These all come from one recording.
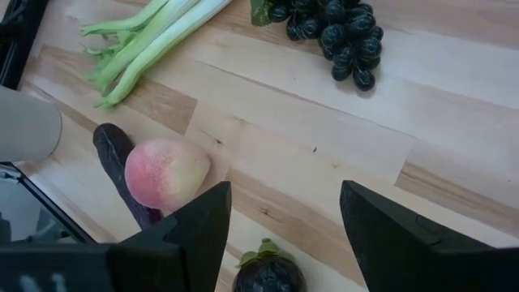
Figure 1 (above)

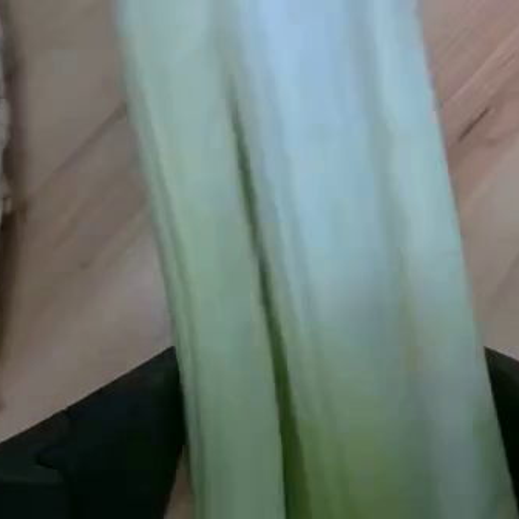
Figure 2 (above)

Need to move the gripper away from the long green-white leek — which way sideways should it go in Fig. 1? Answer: right
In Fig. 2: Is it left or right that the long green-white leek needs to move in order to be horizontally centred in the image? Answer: left
